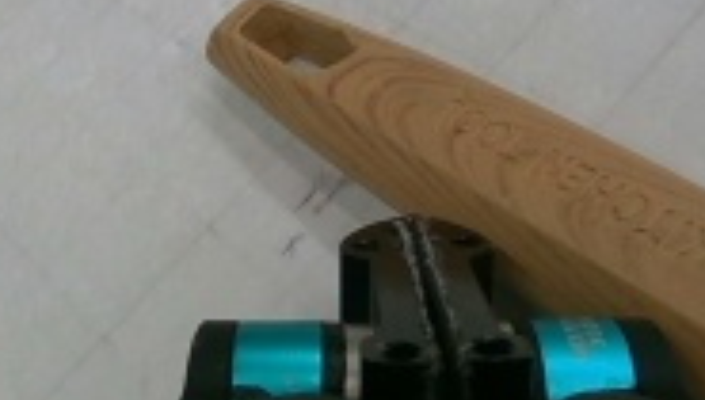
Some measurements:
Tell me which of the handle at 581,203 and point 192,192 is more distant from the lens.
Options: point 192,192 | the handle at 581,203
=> point 192,192
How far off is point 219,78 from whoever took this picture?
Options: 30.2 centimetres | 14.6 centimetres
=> 14.6 centimetres
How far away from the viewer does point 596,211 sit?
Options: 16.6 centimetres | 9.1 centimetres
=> 9.1 centimetres
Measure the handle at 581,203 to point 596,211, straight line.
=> 0.2 centimetres
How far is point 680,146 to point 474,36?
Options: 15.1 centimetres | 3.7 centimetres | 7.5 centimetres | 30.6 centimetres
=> 3.7 centimetres
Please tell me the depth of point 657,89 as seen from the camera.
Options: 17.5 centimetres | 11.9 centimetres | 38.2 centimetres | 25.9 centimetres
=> 11.9 centimetres
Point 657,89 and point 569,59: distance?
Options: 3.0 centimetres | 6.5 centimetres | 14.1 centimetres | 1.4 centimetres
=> 1.4 centimetres
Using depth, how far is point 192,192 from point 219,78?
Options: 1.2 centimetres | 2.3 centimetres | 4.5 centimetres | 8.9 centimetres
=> 2.3 centimetres
